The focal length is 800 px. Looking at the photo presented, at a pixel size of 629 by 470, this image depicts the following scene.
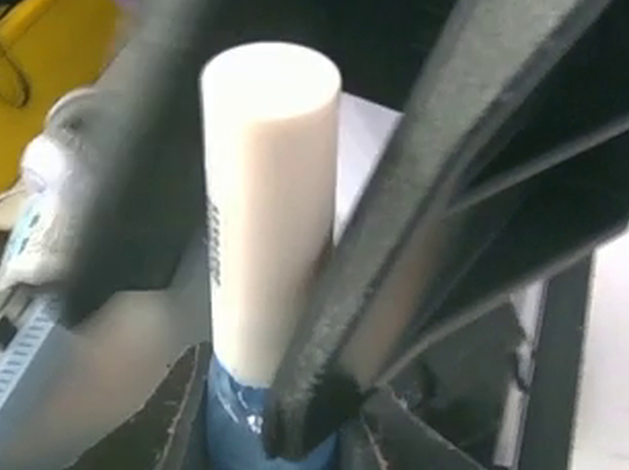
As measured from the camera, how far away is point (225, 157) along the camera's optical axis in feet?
0.30

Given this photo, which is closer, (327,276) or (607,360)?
(327,276)

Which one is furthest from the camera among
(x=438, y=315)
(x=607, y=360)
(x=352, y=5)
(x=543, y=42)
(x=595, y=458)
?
(x=607, y=360)

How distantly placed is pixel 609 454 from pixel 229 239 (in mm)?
515

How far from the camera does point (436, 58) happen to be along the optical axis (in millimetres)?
97

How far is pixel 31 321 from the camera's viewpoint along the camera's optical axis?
2.624ft

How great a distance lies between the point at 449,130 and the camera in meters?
0.09

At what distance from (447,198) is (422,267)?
1.1 cm

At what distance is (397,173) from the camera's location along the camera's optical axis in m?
0.10

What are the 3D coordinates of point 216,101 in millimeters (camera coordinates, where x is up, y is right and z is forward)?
(15, -11, 89)

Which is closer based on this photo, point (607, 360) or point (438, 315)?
point (438, 315)

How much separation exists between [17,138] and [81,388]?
192.4cm

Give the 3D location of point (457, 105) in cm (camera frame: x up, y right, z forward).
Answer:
(1.5, 1.6, 9.4)

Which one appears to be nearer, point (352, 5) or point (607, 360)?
point (352, 5)

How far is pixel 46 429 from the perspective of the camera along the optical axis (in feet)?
2.26

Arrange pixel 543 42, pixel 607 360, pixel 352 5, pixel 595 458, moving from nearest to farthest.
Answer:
pixel 543 42, pixel 352 5, pixel 595 458, pixel 607 360

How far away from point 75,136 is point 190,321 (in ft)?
0.82

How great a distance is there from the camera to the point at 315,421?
10.8 cm

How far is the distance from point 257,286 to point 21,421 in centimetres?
67.5

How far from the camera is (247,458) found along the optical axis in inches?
4.58

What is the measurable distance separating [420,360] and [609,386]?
0.609 ft

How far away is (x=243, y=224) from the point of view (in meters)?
0.10

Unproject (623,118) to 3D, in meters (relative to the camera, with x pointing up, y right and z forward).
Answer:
(0.017, 0.045, 0.121)
